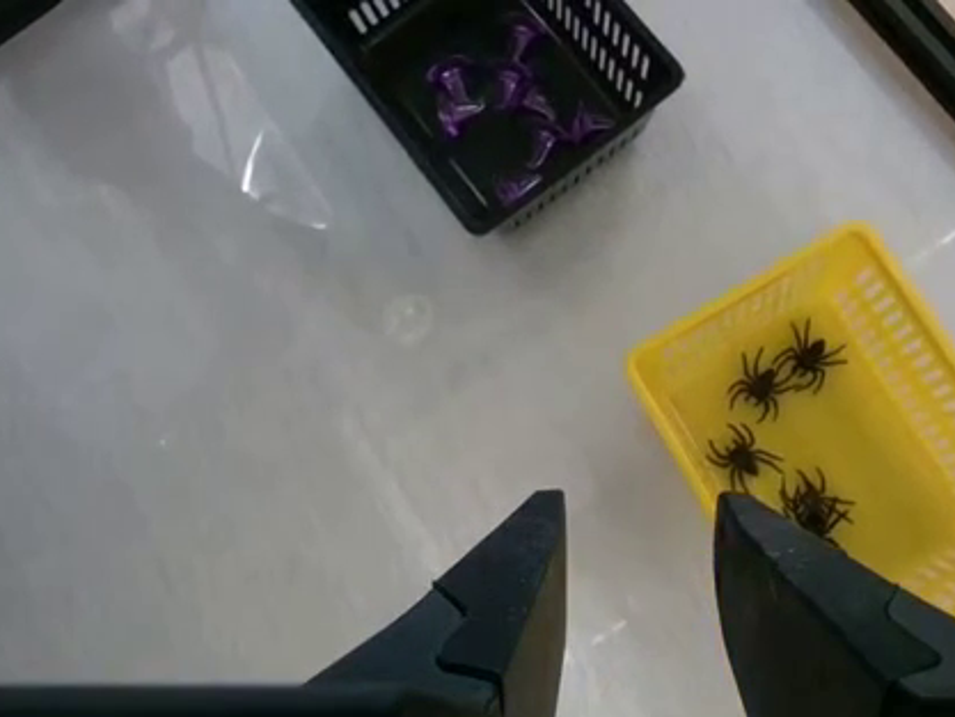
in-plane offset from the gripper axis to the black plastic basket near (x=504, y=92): Left by 0.050 m and up by 0.074 m.
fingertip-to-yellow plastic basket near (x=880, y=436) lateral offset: Right by 0.122 m.
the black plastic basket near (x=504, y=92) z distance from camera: 0.366 m.
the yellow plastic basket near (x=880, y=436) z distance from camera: 0.331 m.
